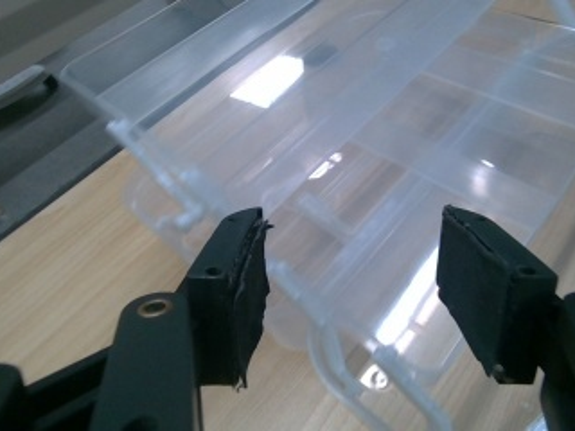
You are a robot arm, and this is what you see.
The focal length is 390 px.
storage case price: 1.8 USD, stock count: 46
Question: Determine whether the surface at [518, 225] is located at a distance greater than 130 mm from the camera. Yes or no?
Answer: Yes

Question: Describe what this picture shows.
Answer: Two black gripper fingers are held in front of an open, clear plastic case with compartments.

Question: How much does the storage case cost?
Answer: The storage case costs 1.8 USD.

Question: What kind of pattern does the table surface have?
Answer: Light wood grain

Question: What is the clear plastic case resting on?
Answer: The clear plastic case is resting on the wooden table.

